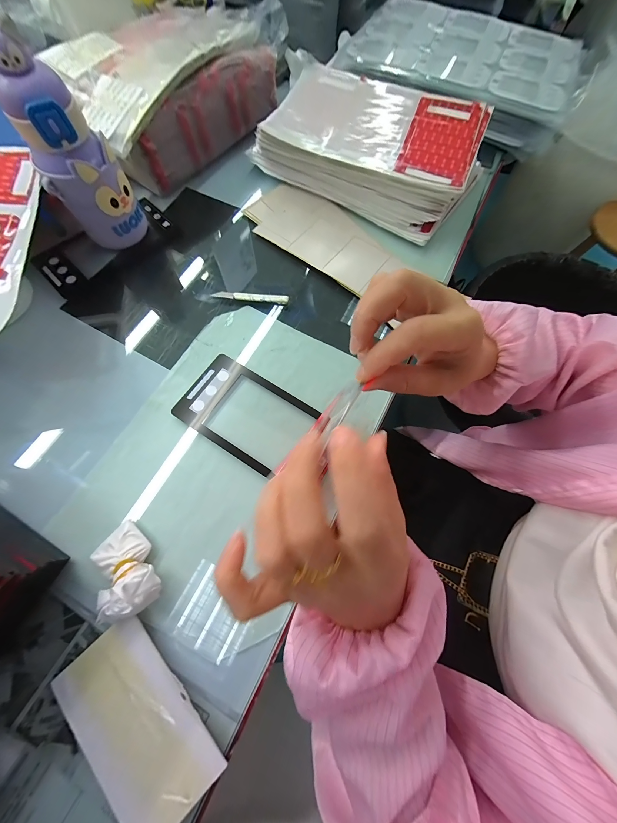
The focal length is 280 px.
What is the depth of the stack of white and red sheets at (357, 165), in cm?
45.6
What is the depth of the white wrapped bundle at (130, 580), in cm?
26.6
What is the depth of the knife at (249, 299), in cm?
39.7
